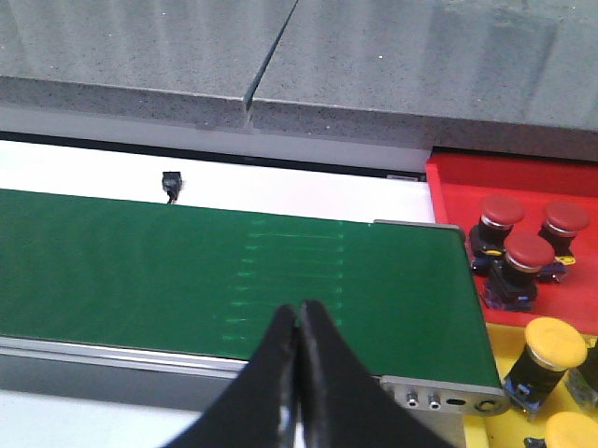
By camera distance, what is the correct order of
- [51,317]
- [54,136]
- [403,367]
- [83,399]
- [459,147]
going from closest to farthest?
[403,367], [51,317], [83,399], [459,147], [54,136]

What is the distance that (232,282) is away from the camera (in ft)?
1.139

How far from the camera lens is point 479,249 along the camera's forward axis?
431mm

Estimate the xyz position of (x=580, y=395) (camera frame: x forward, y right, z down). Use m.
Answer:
(0.349, 0.215, 0.137)

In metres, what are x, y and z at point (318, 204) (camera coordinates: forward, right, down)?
(0.532, 0.026, -0.010)

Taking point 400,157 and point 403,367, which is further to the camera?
point 400,157

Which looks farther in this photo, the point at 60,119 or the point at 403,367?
the point at 60,119

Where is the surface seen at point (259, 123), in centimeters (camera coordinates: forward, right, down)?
(54.2, -4.3, -10.6)

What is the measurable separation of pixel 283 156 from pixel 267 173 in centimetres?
3.1

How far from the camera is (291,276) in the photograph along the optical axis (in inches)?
13.92

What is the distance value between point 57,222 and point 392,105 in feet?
1.191

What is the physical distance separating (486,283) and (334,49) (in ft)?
1.298

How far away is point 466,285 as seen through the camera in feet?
1.161

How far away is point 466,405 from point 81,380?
26.1 cm

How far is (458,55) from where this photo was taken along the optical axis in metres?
0.652

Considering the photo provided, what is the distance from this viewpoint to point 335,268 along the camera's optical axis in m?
0.362

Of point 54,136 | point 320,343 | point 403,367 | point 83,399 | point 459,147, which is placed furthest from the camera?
point 54,136

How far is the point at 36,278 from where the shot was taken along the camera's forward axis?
345mm

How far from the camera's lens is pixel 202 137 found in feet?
1.912

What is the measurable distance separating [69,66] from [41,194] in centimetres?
22.8

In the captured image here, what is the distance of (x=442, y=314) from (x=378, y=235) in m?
0.088

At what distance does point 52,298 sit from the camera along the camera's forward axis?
0.332 meters

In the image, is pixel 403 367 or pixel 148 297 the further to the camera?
pixel 148 297
